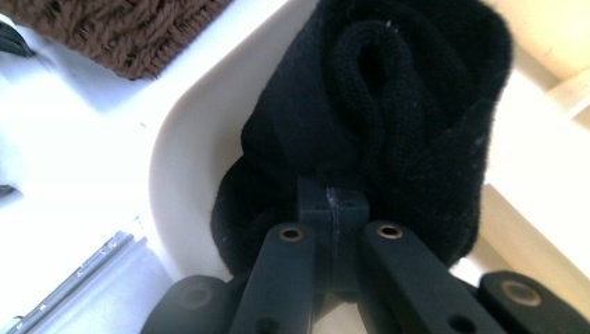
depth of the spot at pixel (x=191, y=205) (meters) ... 0.077
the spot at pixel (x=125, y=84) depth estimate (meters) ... 0.157
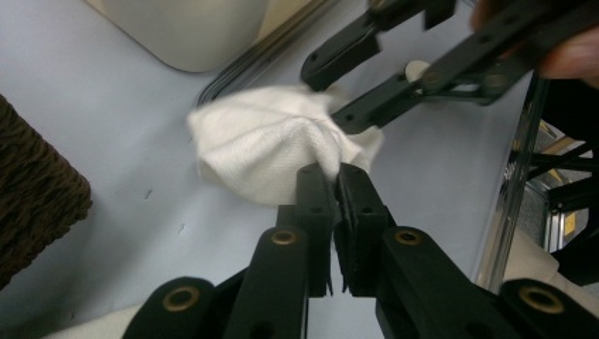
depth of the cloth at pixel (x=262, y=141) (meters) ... 0.094
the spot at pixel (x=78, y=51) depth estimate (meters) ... 0.157
